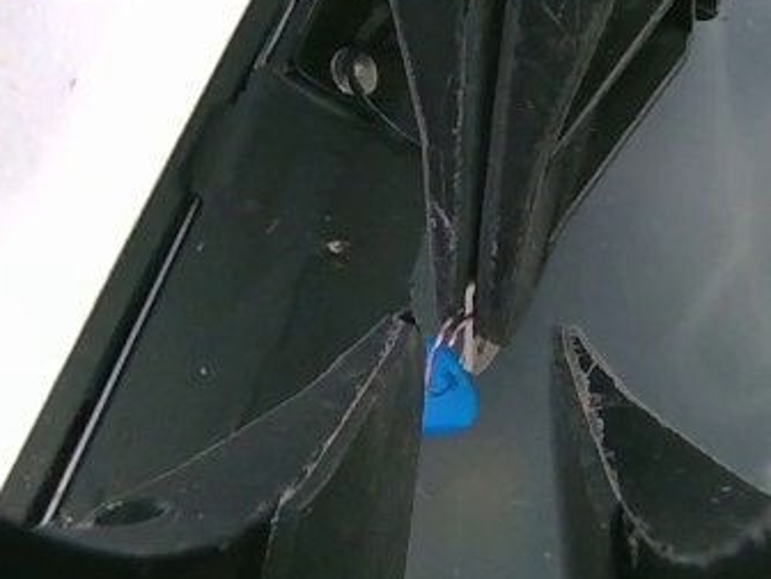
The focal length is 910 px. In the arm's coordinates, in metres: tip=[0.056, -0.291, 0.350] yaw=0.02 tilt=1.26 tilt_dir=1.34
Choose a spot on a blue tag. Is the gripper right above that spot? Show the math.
Blue tag: pixel (453, 403)
Spot straight below the gripper: (51, 437)
Offset right in the picture ~ 0.014 m
Offset up in the picture ~ -0.007 m (measured in the arm's xy plane; from this camera angle, the point appears above the landing spot)
Picture right, in the arm's axes = (cos(yaw), sin(yaw)) = (cos(0.02), sin(0.02)) = (1.000, 0.020)
Picture up, in the arm's axes = (-sin(yaw), cos(yaw)) = (-0.020, 1.000)
Move = offset right * picture right + offset up * picture up = 0.014 * (1.000, 0.020) + (-0.007) * (-0.020, 1.000) = (0.014, -0.007) m
Goal = tip + move = (0.056, -0.291) + (0.014, -0.007) = (0.070, -0.298) m
Length of the move = sqrt(0.014**2 + (-0.007)**2) = 0.016 m
Lined up (within 0.02 m)? 0.016 < 0.02, so yes
